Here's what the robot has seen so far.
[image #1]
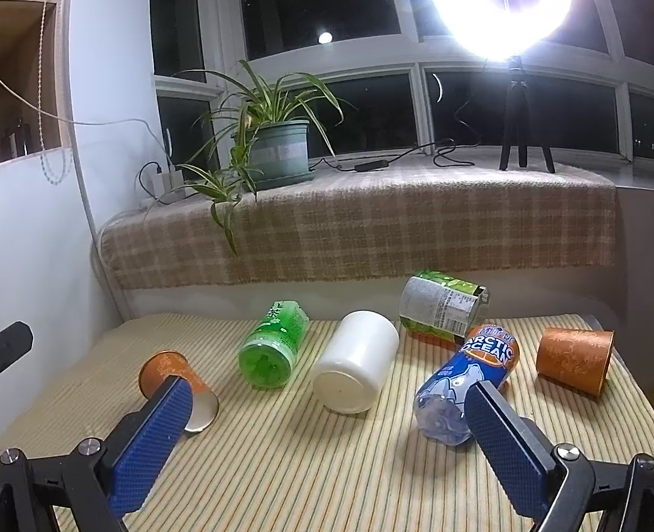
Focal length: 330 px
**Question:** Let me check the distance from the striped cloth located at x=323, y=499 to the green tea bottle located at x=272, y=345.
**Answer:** 17.7 cm.

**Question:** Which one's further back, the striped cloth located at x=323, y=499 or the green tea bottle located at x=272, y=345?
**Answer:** The green tea bottle.

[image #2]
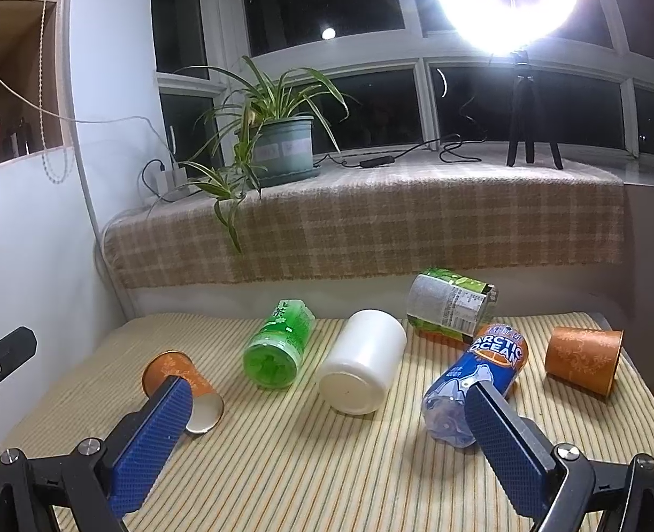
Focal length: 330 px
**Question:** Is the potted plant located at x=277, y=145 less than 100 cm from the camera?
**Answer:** Yep.

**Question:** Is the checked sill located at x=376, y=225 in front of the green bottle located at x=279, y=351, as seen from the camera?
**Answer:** Nope.

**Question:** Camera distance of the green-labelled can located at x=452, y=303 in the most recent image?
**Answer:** 36.5 cm.

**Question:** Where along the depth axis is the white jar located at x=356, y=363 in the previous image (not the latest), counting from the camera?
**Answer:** 30.1 cm.

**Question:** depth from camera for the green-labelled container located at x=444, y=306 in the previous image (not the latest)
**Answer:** 37.4 cm.

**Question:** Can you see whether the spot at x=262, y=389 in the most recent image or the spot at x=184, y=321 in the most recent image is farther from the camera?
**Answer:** The spot at x=184, y=321 in the most recent image.

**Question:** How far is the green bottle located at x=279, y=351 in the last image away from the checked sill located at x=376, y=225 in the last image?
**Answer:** 21.6 cm.

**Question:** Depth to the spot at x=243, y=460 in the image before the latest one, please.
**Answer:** 27.2 cm.

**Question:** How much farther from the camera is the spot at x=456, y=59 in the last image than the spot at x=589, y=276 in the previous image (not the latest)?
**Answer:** 54.4 cm.

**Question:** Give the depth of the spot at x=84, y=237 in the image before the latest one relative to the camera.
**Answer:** 56.4 cm.

